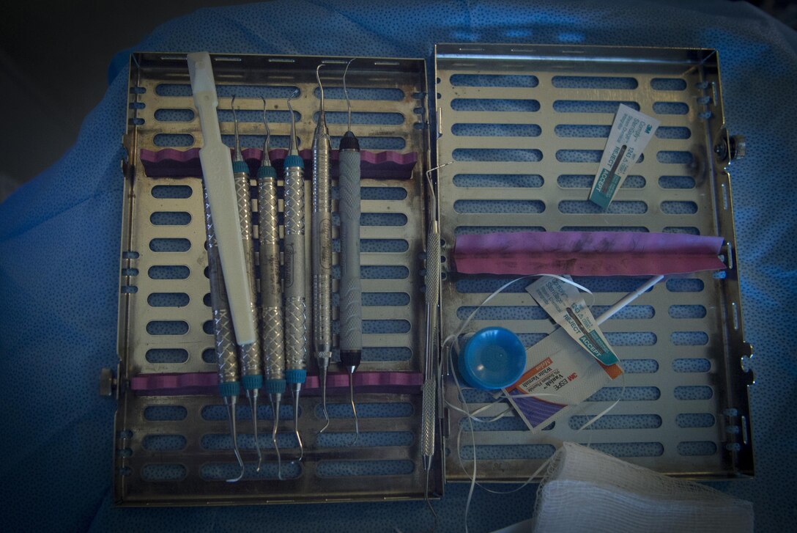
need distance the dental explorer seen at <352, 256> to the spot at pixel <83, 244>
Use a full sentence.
The distance of the dental explorer seen at <352, 256> from the spot at pixel <83, 244> is about 13.8 cm.
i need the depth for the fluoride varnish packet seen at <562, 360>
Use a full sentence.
From where the picture was taken, the fluoride varnish packet seen at <562, 360> is about 32.0 cm away.
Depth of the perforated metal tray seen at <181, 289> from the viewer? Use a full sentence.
The perforated metal tray seen at <181, 289> appears at a camera distance of 31.1 cm.
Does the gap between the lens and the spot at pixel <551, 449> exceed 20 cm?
Yes
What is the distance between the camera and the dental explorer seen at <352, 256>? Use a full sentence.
The dental explorer seen at <352, 256> appears at a camera distance of 30.0 cm.
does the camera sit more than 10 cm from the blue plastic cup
Yes
